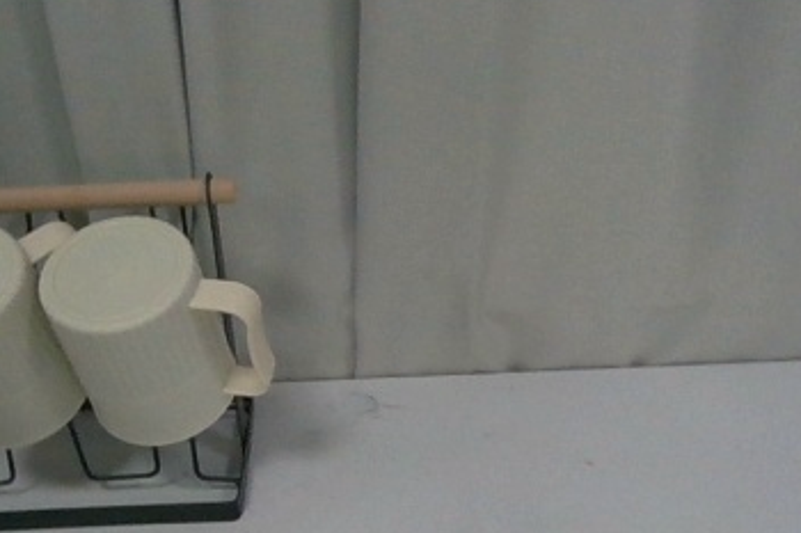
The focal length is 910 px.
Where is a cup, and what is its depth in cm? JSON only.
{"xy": [131, 309], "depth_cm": 41.8}
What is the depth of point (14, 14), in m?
0.488
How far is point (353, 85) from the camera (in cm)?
51.0
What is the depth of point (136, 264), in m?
0.432
